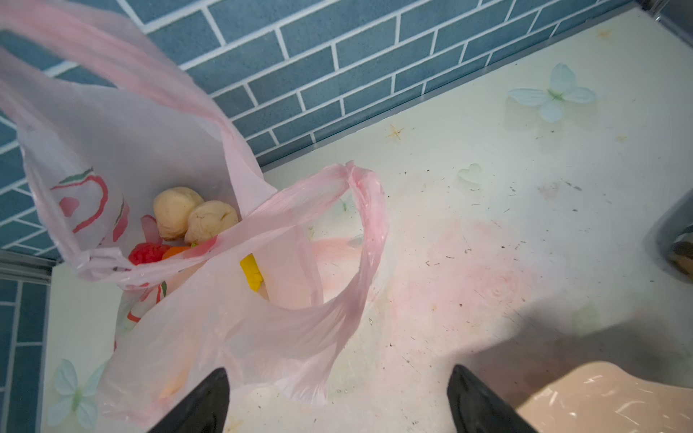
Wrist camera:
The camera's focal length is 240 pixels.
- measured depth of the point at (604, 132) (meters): 0.369
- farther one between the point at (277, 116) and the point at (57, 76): point at (277, 116)
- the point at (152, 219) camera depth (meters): 0.395
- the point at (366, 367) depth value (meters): 0.308
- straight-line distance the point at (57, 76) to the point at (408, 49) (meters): 0.405
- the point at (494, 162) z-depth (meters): 0.379
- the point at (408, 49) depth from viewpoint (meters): 0.349
